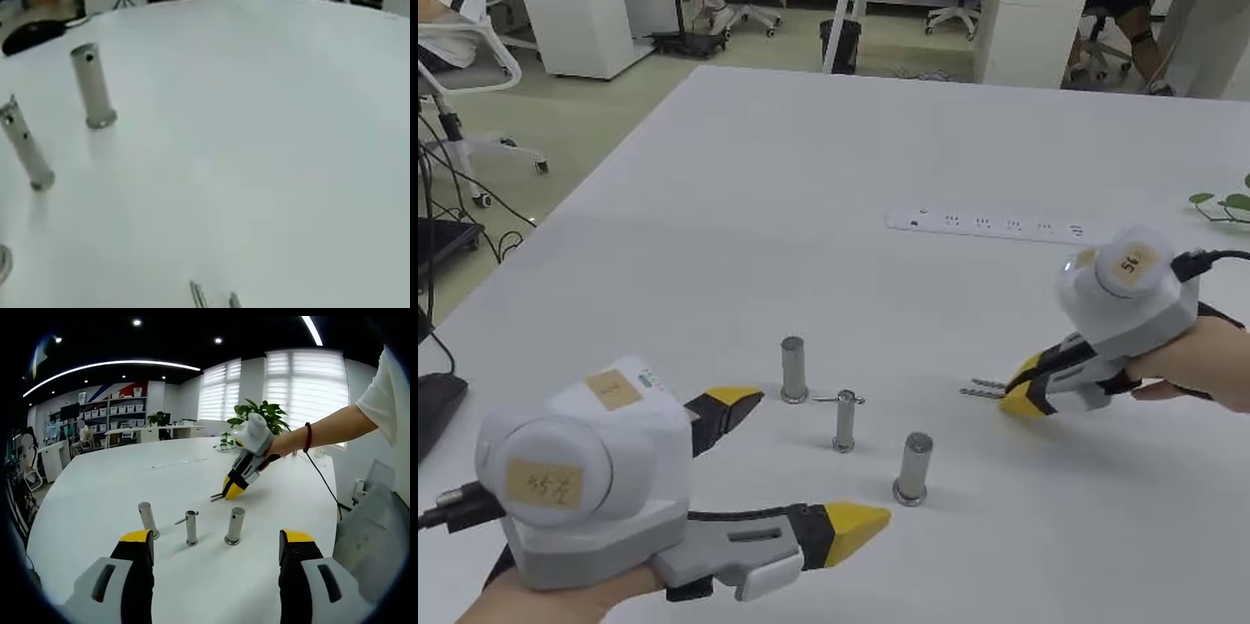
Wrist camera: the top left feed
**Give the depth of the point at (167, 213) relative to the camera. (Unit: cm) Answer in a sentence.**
From the viewpoint of this photo, the point at (167, 213) is 16.4 cm away.

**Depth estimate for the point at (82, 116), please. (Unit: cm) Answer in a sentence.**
From where the picture was taken, the point at (82, 116) is about 24.0 cm away.

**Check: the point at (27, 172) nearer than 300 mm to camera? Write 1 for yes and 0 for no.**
1

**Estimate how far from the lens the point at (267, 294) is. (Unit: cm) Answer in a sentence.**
The point at (267, 294) lies at roughly 12.9 cm from the camera.

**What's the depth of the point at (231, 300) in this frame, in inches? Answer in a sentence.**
Measured from the camera, the point at (231, 300) is 5.0 in away.

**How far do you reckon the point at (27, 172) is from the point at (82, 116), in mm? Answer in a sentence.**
The direct distance between the point at (27, 172) and the point at (82, 116) works out to 83 mm.

